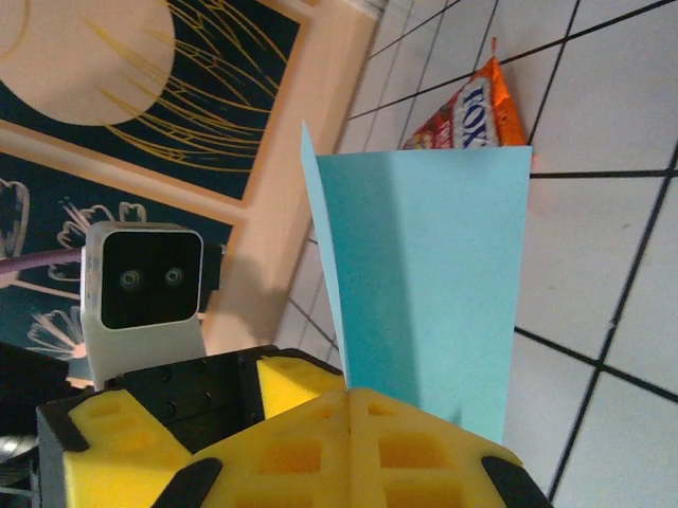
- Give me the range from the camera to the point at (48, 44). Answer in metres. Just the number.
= 0.576
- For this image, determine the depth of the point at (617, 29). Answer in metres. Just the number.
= 0.253
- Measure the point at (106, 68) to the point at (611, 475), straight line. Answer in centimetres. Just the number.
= 72.6
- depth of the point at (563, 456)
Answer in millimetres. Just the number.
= 210
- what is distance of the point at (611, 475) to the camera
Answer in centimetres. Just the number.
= 18.8
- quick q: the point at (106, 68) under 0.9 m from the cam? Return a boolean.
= true
